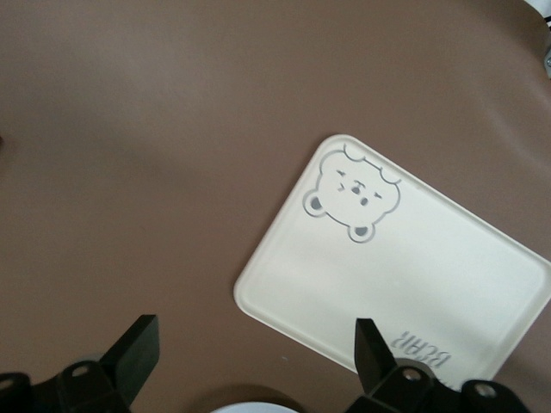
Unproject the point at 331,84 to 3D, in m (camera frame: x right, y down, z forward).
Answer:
(0.066, -0.158, 0.419)

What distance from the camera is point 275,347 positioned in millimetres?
460

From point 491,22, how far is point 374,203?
0.879ft

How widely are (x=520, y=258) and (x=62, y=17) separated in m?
0.666

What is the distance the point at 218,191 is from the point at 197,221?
4.8cm

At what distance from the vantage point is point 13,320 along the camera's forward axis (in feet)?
1.447

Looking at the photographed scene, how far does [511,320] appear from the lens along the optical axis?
46.8 cm

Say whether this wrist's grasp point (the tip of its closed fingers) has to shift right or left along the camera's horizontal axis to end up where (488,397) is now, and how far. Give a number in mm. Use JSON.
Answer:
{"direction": "right", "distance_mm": 70}

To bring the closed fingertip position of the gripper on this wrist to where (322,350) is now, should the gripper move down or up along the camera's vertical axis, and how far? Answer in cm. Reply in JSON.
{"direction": "down", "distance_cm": 13.2}

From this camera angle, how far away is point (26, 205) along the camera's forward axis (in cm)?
42.3

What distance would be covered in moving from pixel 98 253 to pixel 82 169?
0.363 ft

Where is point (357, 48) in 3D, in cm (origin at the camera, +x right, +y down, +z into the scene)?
(9.9, -20.2, 41.4)

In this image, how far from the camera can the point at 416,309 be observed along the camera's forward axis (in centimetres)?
45.9

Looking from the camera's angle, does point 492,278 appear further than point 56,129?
Yes

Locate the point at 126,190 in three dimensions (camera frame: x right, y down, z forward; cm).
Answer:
(-19.5, -2.5, 42.6)

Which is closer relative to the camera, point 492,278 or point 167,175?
point 167,175

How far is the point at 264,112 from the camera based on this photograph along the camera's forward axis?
0.420 m

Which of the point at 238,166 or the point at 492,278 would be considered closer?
the point at 238,166

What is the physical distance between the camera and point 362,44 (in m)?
0.413

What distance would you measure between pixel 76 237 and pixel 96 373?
383mm

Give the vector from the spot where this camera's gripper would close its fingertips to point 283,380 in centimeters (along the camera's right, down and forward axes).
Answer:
(1.8, 17.8, 30.3)

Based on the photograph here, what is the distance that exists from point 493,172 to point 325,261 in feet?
0.829

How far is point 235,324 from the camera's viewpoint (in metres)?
0.454

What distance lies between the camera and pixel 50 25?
396mm

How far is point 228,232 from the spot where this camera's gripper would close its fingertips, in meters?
0.281
